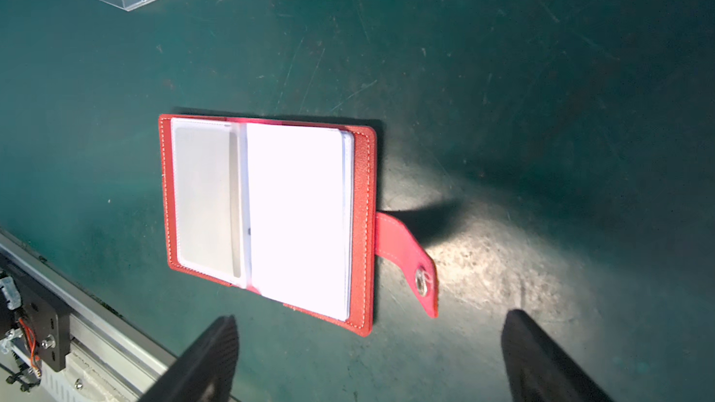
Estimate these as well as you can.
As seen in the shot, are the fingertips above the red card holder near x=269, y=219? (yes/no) no
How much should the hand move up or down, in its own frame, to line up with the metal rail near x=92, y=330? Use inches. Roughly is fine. down 8 inches
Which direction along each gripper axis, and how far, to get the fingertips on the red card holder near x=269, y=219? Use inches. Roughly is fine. left 2 inches / down 1 inch / forward 4 inches
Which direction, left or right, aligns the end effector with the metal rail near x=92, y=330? left
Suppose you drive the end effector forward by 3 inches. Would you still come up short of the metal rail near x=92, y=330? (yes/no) yes
